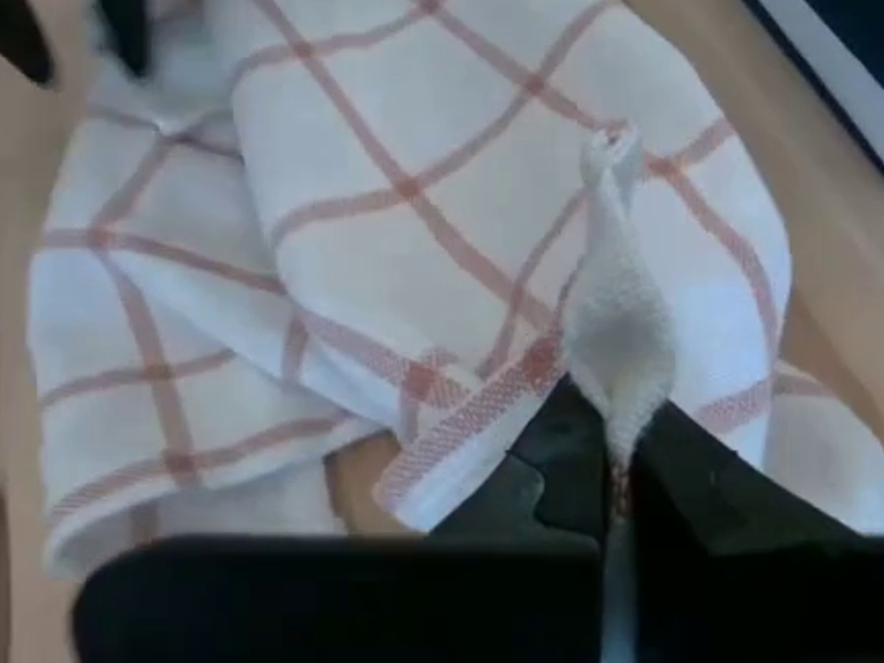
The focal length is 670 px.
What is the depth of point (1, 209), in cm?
22.7
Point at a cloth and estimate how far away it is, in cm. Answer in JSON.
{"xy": [310, 254], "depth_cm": 19.5}
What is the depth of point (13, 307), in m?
0.210
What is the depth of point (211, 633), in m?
0.036
